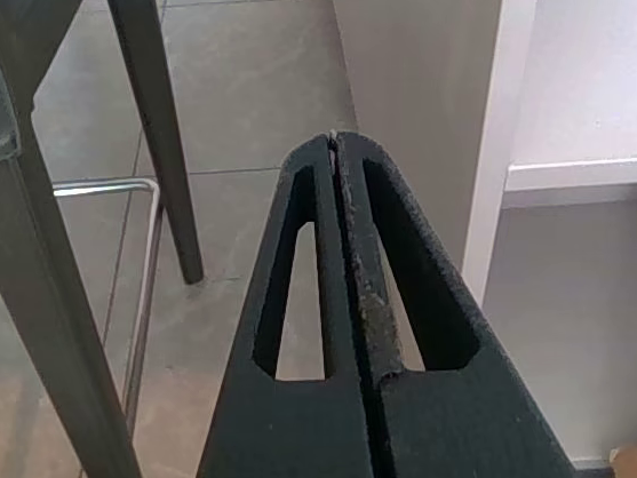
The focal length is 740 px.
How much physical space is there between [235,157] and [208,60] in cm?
31.8

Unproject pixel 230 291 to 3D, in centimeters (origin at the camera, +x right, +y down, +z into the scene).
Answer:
(-12.0, 6.8, 98.9)

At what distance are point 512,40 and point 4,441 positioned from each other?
726mm

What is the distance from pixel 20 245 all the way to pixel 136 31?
15.40 inches

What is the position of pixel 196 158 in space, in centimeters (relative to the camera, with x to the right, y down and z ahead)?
(-20.2, -13.2, 119.2)

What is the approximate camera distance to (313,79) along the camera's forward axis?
1348 mm

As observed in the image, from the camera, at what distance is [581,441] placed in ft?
2.227

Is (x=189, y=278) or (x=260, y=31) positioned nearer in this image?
(x=189, y=278)

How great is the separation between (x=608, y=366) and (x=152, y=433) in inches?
19.08

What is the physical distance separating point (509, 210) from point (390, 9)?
0.323 metres

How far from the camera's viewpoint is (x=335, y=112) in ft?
4.153

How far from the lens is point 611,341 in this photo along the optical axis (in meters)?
0.757

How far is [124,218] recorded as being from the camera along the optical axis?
3.591 feet

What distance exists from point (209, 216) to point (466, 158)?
2.247 feet

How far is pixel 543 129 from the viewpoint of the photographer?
0.454m

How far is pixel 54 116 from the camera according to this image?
1.293 meters

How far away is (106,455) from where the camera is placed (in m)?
0.520

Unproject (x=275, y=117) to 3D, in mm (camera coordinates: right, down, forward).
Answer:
(-78, -211, 1266)

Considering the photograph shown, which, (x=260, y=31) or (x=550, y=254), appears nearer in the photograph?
(x=550, y=254)

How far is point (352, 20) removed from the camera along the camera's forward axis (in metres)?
1.068
